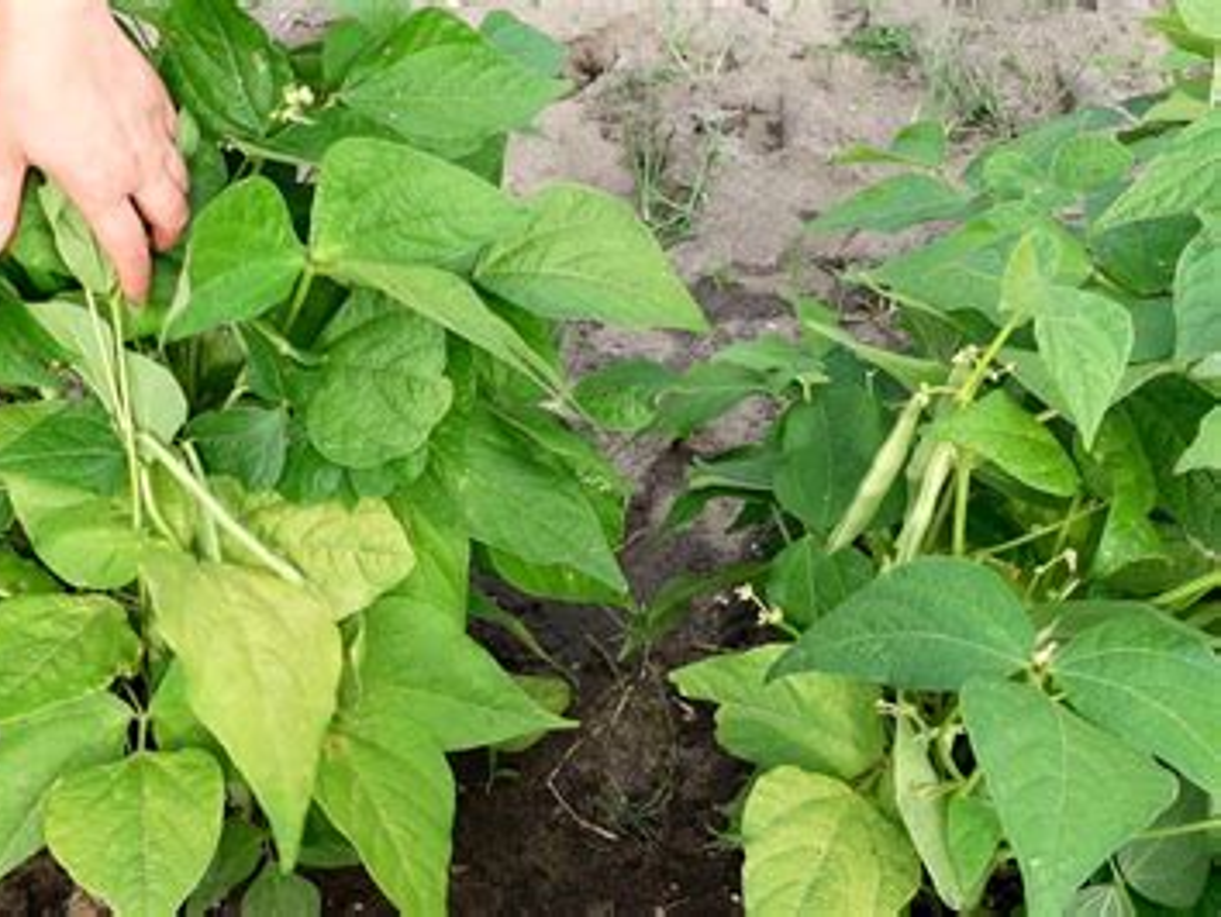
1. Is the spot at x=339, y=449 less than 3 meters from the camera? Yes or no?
yes
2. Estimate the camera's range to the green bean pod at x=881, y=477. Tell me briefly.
It's 1.47 meters away.
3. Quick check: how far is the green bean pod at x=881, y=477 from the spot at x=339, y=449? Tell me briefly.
Roughly 0.26 meters.
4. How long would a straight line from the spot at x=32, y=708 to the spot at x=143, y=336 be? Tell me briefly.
0.18 meters
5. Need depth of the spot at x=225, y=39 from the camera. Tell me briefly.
Depth: 1.44 meters.
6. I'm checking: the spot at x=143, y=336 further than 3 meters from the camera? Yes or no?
no
